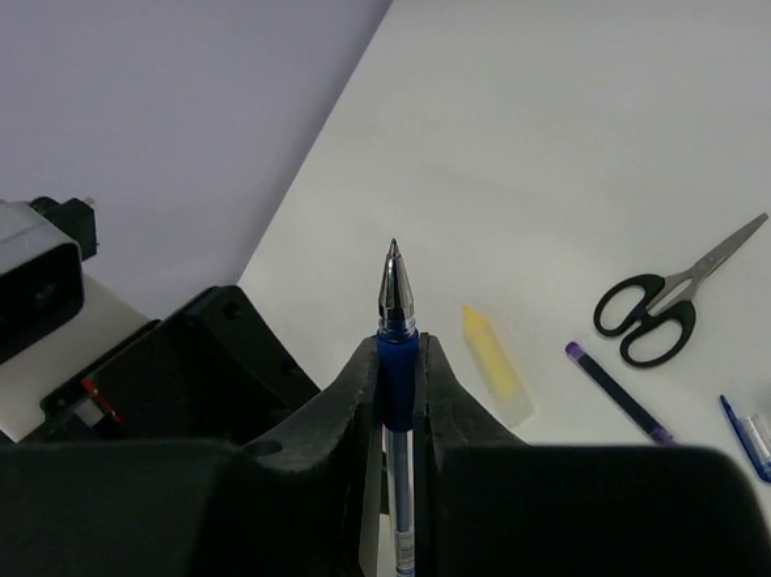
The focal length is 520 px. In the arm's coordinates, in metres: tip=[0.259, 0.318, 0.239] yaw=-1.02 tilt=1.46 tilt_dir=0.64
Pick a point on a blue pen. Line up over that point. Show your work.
Blue pen: at (397, 342)
Where the gripper would land: (651, 467)
Error right in the image ≈ 0.013 m, after correcting for the viewing angle (in raw pixels, the point is left of the landing spot)
Error up in the image ≈ -0.008 m, after correcting for the viewing angle (in raw pixels, the point is above the landing spot)
Image right, in the arm's axes = (cos(yaw), sin(yaw)) = (cos(-1.02), sin(-1.02)) = (0.523, -0.852)
Image up, in the arm's axes = (-sin(yaw), cos(yaw)) = (0.852, 0.523)
Move = error right · image right + error up · image up = 0.013 · (0.523, -0.852) + (-0.008) · (0.852, 0.523) = (0.000, -0.015) m
New position = tip + move = (0.259, 0.318) + (0.000, -0.015) = (0.259, 0.303) m
Length of the move = √(0.000² + (-0.015)²) = 0.015 m
Lined up to begin with (within 0.02 m)? 0.015 < 0.02, so yes
